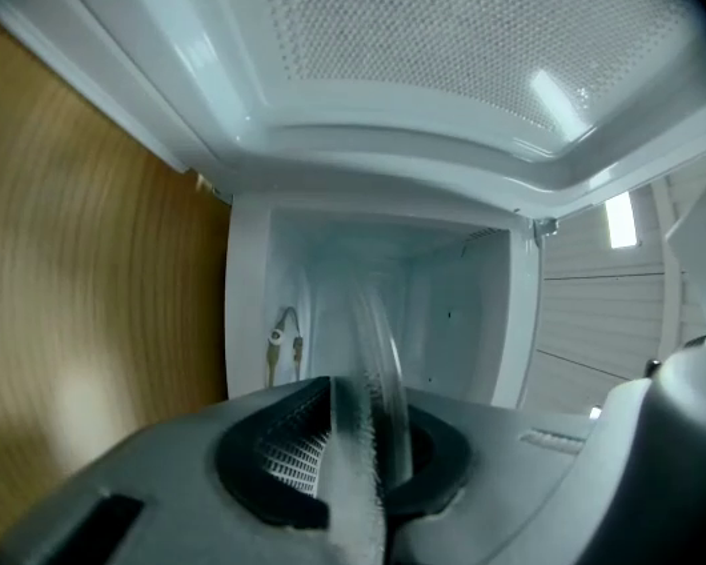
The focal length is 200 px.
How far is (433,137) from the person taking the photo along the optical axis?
76 millimetres

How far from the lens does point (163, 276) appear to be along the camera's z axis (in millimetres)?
87

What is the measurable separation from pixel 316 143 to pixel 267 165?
30mm

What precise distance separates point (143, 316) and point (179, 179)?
8.5cm

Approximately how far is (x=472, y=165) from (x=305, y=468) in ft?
0.547

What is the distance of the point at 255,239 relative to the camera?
0.400ft

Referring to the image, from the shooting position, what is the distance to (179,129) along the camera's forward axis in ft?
0.174

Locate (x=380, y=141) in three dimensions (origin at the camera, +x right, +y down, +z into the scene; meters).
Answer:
(0.013, -0.060, 0.077)

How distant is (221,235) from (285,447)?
15.5 cm

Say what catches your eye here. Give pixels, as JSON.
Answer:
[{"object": "plate", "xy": [374, 344]}]

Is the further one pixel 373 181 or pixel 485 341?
pixel 485 341

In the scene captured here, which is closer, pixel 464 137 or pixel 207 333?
pixel 464 137

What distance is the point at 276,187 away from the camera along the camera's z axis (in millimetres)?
108

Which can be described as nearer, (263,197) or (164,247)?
(164,247)

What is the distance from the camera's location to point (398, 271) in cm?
36.1

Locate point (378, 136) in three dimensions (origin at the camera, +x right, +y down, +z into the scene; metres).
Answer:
(0.012, -0.062, 0.076)

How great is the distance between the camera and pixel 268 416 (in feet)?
0.208

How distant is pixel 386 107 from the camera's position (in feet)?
0.207
